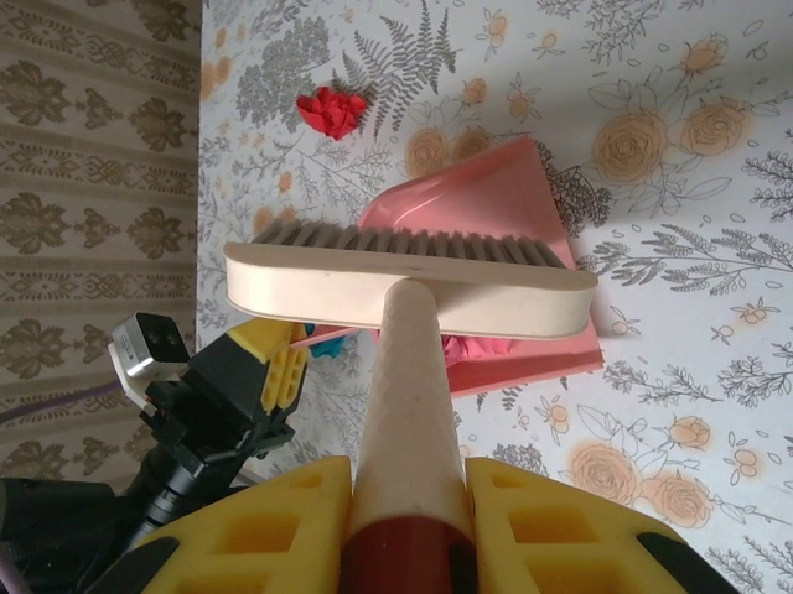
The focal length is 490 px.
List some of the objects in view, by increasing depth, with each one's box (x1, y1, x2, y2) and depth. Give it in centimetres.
1. red crumpled paper: [296, 87, 367, 140]; 39.9 cm
2. blue crumpled paper: [305, 324, 347, 358]; 43.1 cm

